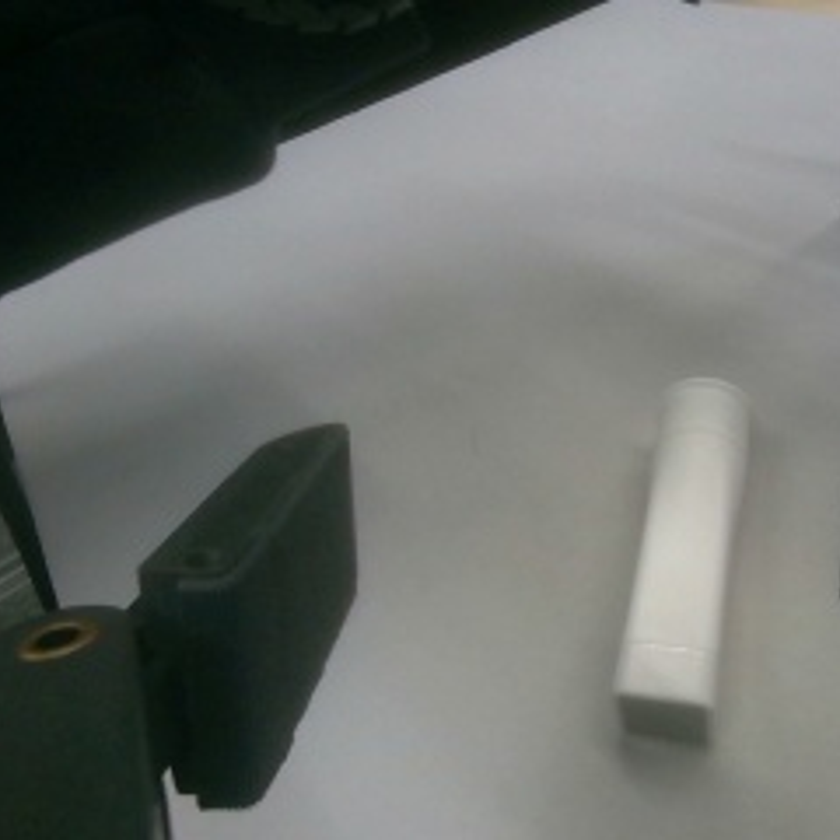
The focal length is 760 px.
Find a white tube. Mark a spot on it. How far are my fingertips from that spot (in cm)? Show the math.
Where the fingertips would meet: pixel (591, 464), depth ≈ 11.2 cm
White tube: pixel (673, 631), depth ≈ 15.2 cm
Ahead = object depth - fingertip depth = 15.2 - 11.2 = 4.0 cm
Right of the fingertips ≈ 2.0 cm
Down from the fingertips ≈ 3.6 cm
Distance = √(ahead² + right² + down²) = √(4.0² + 2.0² + 3.6²) = 5.7 cm
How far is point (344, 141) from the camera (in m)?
0.453
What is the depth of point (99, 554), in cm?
23.0
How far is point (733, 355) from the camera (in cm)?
24.6
